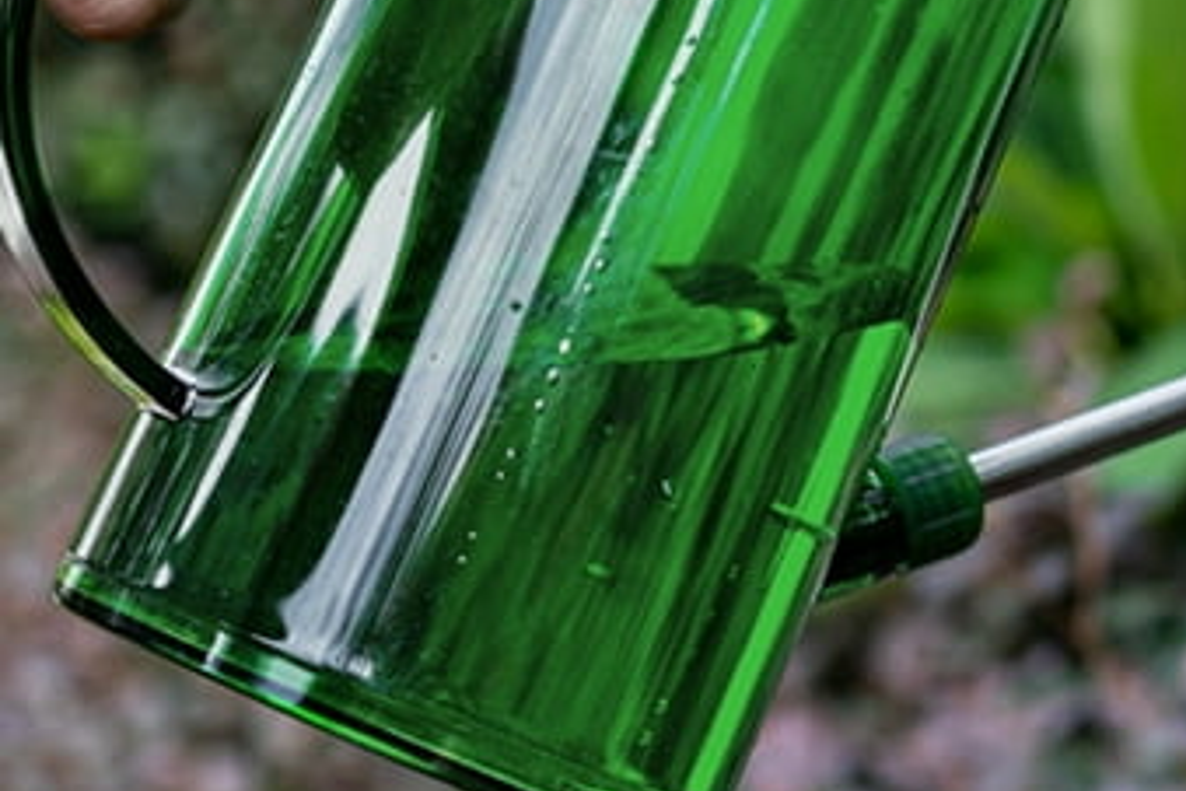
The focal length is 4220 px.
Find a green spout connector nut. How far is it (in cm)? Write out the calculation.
Location: (907, 512)
Edge pixels: (827, 593), (963, 456)
Apparent size = √((963 − 827)² + (593 − 456)²) = 193 px
Physical size ≈ 3.0 cm
Distance = focal length × physical size / apparent size = 4220 × 3.0 / 193 = 65.6 cm
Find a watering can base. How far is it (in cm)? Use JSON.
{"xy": [397, 729], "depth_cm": 60.3}
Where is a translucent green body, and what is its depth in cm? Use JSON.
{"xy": [617, 194], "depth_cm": 60.7}
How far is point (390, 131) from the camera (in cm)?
62.0
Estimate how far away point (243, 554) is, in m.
0.610
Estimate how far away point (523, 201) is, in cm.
60.9
